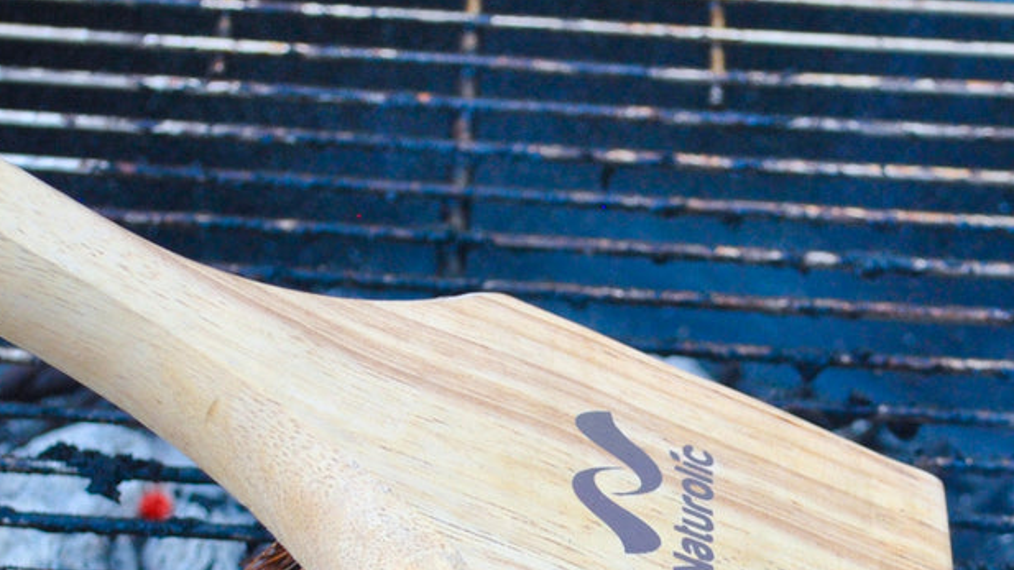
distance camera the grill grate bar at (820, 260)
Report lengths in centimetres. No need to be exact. around 56 centimetres
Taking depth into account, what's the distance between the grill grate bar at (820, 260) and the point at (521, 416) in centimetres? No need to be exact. around 12 centimetres
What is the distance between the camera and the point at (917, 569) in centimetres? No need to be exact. around 47 centimetres
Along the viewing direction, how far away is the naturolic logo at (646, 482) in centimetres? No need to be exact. around 46 centimetres
